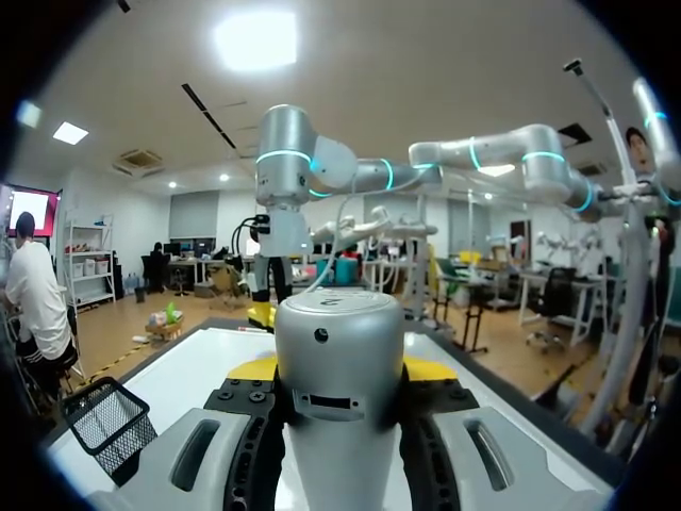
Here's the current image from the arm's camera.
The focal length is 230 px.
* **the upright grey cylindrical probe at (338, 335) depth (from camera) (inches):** 2.7
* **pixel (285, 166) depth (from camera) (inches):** 13.3
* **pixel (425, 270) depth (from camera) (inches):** 84.4
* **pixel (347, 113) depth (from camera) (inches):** 90.7
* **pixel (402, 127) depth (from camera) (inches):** 100.1
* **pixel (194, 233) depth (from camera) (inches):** 171.1
